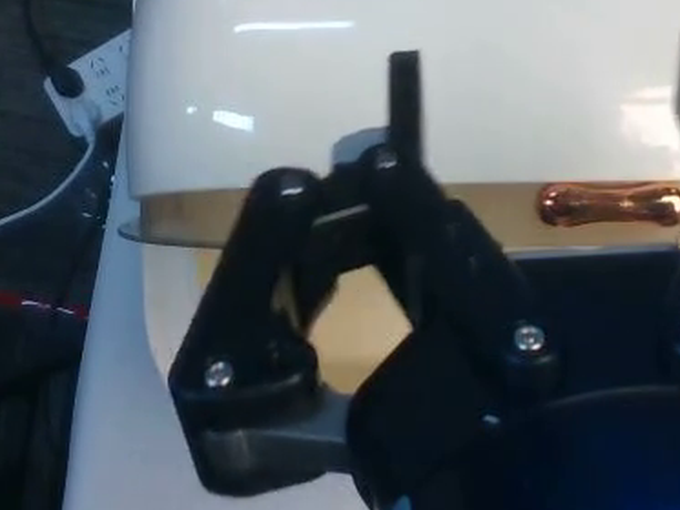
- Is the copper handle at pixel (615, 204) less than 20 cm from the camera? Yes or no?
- no
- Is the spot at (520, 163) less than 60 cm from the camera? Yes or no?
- yes
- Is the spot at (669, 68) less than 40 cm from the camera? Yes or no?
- yes
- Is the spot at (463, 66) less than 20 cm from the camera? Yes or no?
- no
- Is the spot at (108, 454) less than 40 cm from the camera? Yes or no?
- no
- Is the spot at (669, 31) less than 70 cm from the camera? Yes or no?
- yes
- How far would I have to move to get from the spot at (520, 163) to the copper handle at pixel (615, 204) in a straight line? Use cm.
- 3 cm
